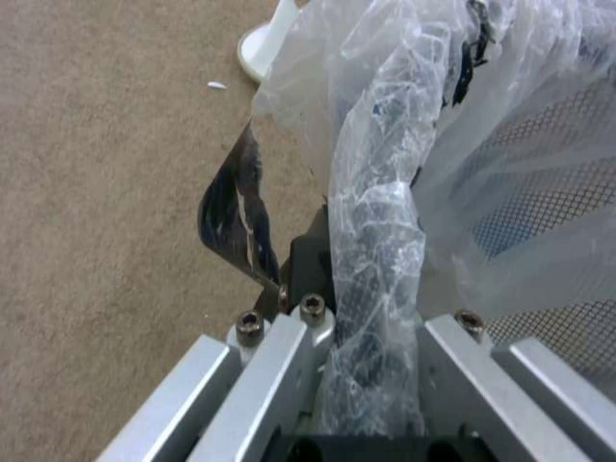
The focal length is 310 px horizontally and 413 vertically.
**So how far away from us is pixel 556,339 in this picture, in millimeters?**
approx. 207 mm

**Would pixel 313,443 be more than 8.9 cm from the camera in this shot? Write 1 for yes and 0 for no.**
0

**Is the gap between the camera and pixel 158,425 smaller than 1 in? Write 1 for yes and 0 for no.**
0

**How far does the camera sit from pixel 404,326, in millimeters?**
approx. 92 mm

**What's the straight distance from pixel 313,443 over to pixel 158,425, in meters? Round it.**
approx. 0.03 m

